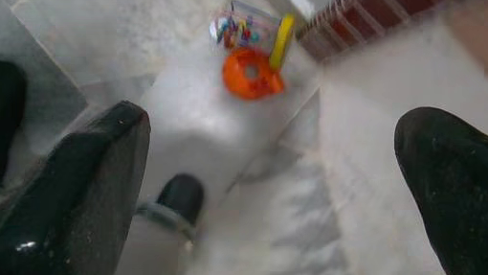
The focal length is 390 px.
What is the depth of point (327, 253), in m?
0.645
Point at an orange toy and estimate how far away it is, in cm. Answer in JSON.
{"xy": [249, 76], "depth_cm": 62.2}
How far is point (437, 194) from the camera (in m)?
0.082
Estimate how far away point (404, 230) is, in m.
0.651
